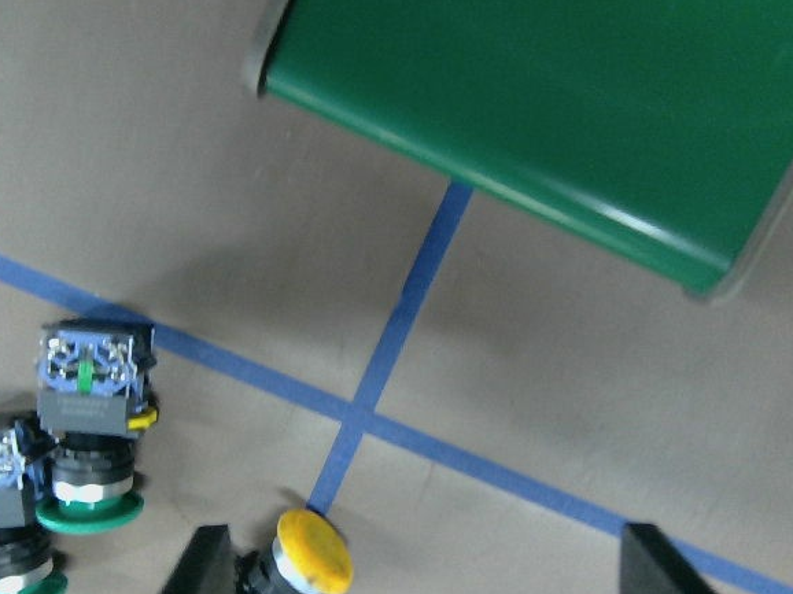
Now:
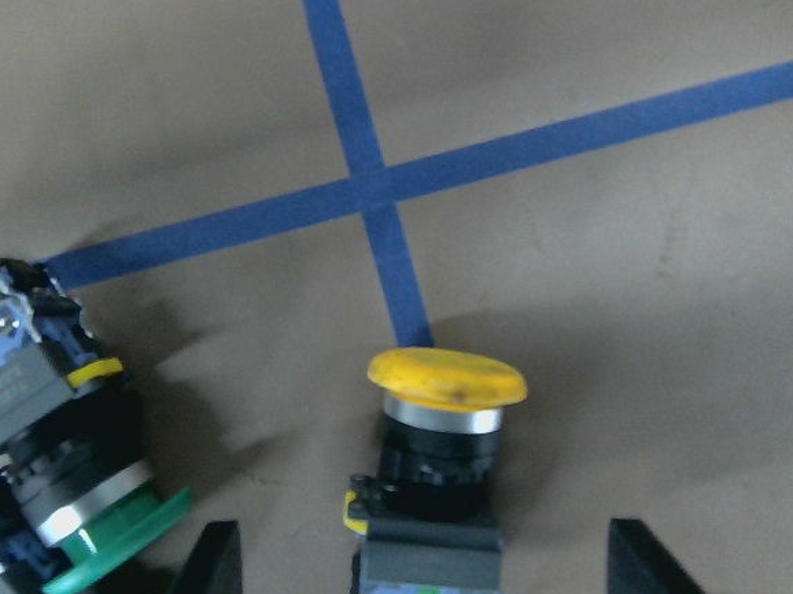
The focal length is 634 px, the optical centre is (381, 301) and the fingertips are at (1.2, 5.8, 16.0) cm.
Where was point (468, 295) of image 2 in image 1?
[364, 505]
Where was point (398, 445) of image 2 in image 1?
[265, 572]
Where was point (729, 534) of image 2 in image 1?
out of view
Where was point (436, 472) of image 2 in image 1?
out of view
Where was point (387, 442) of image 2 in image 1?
[261, 564]
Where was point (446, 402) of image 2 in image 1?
[301, 578]
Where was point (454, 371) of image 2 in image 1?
[319, 559]
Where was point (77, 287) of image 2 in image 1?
[161, 348]
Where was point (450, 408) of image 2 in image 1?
[301, 580]
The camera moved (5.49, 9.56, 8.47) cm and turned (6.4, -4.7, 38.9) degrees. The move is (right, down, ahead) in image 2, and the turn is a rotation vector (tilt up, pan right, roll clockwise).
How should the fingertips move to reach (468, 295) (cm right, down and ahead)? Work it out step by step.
In image 1: (364, 505)
Lens distortion: small
With the camera's turn undone = (364, 505) rotated by (-6.4, 4.7, -38.9) degrees = (575, 529)
Parallax in y = 529 - 295 = 234 px
Pixels from centre = 529 - 301 = 228 px
Depth = (focal length * move down - pixels from centre * move ahead) / parallax = (634 * 9.56 - 228 * 8.47) / 234 = (6061.04 - 1931.16) / 234 = 4129.88 / 234 = 17.6 cm
Right of the camera = (x - centre x) * depth / focal length = (468 - 381) * 17.6 / 634 = 2.4 cm
Down from the camera = (y - centre y) * depth / focal length = (295 - 301) * 17.6 / 634 = -0.2 cm
From the fingertips = (right, down, depth) - fingertips = (2.4, -0.2, 17.6) - (1.2, 5.8, 16.0) = (1.2, -6.0, 1.6) cm
Between the fingers? no
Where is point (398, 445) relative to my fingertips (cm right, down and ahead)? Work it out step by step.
In image 1: (265, 572)
Lens distortion: small
With the camera's turn undone = (265, 572) rotated by (-6.4, 4.7, -38.9) degrees = (540, 652)
Parallax in y = 652 - 445 = 207 px
Pixels from centre = 652 - 301 = 351 px
Depth = (focal length * move down - pixels from centre * move ahead) / parallax = (634 * 9.56 - 351 * 8.47) / 207 = (6061.04 - 2972.97) / 207 = 3088.07 / 207 = 14.9 cm
Right of the camera = (x - centre x) * depth / focal length = (398 - 381) * 14.9 / 634 = 0.4 cm
Down from the camera = (y - centre y) * depth / focal length = (445 - 301) * 14.9 / 634 = 3.4 cm
From the fingertips = (right, down, depth) - fingertips = (0.4, 3.4, 14.9) - (1.2, 5.8, 16.0) = (-0.8, -2.4, -1.1) cm
Between the fingers? no
